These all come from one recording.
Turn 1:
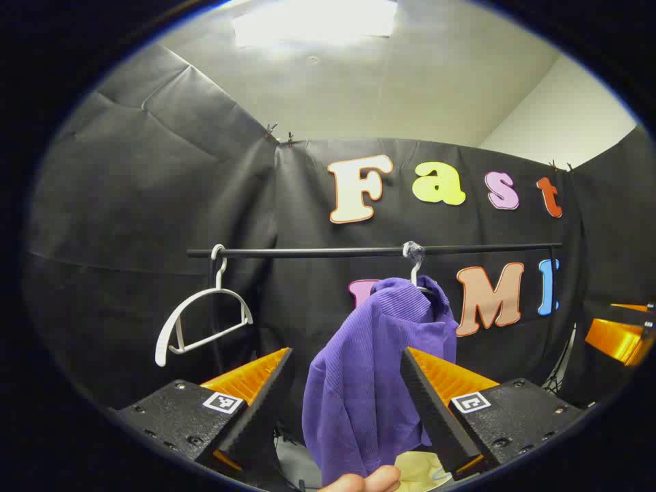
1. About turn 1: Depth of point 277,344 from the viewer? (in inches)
25.8 inches
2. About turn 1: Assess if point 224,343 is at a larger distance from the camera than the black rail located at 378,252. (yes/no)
yes
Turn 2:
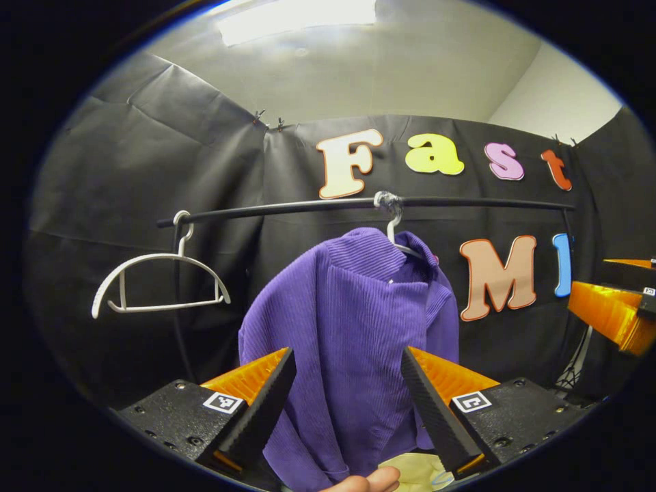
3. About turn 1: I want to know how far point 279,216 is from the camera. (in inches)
31.6 inches
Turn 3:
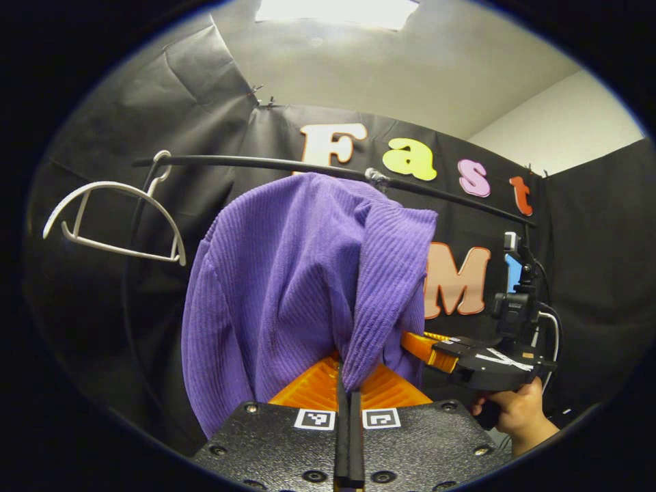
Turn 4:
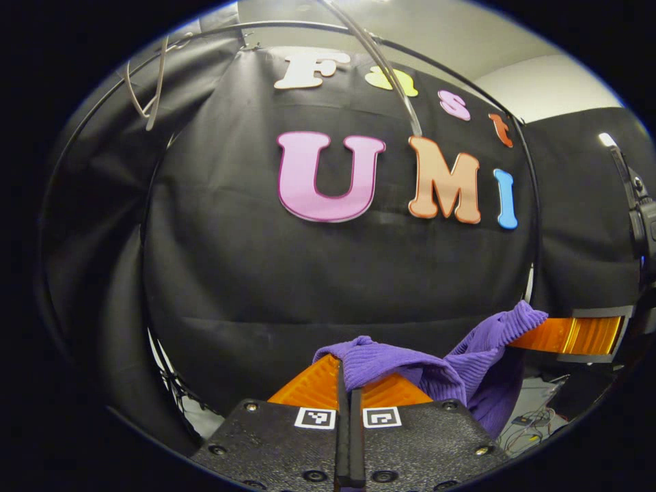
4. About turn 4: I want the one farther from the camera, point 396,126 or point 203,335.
point 396,126
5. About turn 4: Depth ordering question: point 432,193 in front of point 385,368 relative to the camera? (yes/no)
no
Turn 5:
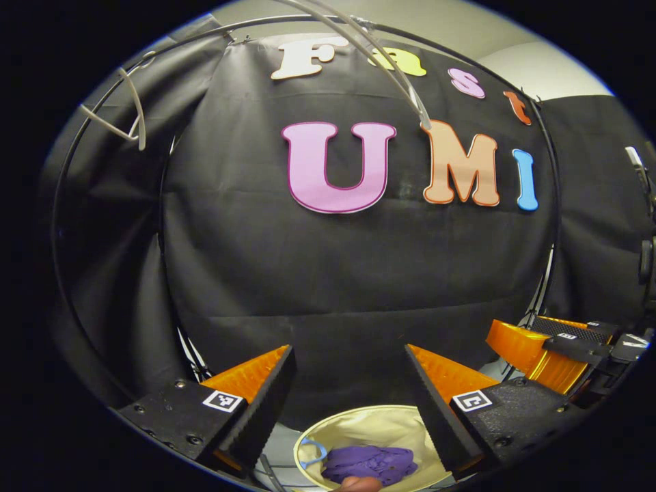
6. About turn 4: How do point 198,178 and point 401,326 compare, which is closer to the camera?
point 198,178
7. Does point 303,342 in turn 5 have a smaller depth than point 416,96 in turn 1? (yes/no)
yes
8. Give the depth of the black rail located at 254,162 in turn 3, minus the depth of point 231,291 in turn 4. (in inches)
-6.8 inches
